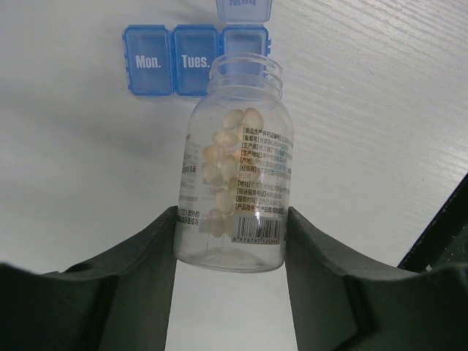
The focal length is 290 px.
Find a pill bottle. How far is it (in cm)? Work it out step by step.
Pixel: (238, 156)
Endpoints: (227, 270), (247, 53)
Size in the image = √((247 - 227)² + (270 - 53)²) = 218 px
Physical size ≈ 9.2 cm
Depth = focal length · physical size / size in the image = 290 · 9.2 / 218 = 12.2 cm
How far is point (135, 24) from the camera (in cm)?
18.1
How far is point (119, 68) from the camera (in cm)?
19.1
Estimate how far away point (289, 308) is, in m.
0.265
